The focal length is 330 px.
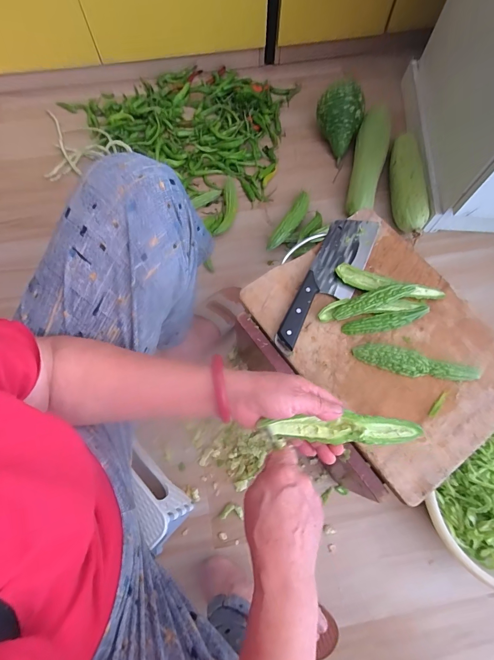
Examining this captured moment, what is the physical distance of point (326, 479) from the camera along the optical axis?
664 millimetres

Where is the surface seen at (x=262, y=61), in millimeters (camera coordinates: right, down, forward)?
(49, -831, 1026)

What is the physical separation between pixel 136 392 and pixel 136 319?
3.47 inches

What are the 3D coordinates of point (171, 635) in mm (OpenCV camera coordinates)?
(-72, 291, 315)

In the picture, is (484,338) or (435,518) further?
(435,518)

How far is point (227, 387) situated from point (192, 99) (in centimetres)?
98.3

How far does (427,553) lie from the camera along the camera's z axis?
618 millimetres

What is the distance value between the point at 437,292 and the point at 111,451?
0.524 m

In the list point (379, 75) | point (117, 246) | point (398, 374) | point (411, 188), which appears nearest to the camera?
point (117, 246)

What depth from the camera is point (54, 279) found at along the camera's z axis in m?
0.353

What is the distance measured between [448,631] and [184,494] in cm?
52.7

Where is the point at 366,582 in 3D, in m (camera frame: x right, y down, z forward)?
(0.221, 0.465, 0.610)

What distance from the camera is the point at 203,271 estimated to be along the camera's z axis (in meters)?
0.837

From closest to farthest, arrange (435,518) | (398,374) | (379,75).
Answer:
(398,374), (435,518), (379,75)

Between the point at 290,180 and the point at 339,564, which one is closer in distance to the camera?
the point at 339,564

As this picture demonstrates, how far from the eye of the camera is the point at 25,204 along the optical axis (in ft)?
2.880

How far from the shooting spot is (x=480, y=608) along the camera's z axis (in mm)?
592

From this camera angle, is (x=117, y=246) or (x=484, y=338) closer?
(x=117, y=246)

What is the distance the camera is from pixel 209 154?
0.913 m

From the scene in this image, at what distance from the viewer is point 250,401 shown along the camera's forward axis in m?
0.339

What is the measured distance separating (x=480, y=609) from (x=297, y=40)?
1.455 meters

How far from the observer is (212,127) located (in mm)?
936

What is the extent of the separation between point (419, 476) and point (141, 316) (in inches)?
16.47
